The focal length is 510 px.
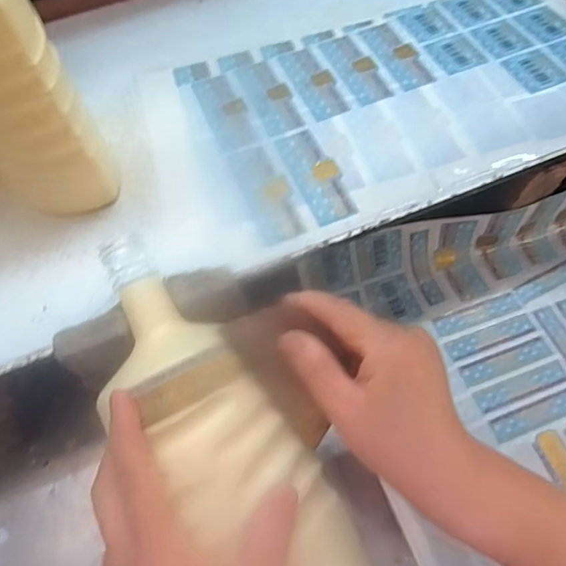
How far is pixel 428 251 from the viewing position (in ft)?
1.576

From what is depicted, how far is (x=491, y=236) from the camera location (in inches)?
18.79

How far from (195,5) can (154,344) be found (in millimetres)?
393

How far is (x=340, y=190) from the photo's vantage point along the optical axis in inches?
15.31

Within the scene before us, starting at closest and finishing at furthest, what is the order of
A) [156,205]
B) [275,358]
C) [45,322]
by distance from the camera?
1. [275,358]
2. [45,322]
3. [156,205]

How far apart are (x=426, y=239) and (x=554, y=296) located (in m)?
0.133

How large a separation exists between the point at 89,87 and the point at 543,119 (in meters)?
0.404

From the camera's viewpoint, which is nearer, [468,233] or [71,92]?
[71,92]

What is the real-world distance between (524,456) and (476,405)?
5.0 cm

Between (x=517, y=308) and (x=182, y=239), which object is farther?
(x=517, y=308)

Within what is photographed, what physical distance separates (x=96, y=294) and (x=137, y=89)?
0.215 m

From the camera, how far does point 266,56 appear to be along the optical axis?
0.475 meters

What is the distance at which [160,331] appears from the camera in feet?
1.041

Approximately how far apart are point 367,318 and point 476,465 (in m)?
0.099

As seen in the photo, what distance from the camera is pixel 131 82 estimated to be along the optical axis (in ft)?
1.552

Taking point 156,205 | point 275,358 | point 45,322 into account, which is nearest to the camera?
point 275,358

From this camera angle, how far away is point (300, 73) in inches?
18.02

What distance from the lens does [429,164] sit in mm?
395

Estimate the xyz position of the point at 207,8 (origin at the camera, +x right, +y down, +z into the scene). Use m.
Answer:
(-0.080, -0.290, 0.514)

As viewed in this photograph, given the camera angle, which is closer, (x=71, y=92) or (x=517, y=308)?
(x=71, y=92)

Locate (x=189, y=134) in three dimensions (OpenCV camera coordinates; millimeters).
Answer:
(-82, -132, 436)

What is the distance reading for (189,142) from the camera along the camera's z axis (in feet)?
1.416

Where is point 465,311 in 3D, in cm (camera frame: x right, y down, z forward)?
(17.0, 2.4, 47.5)
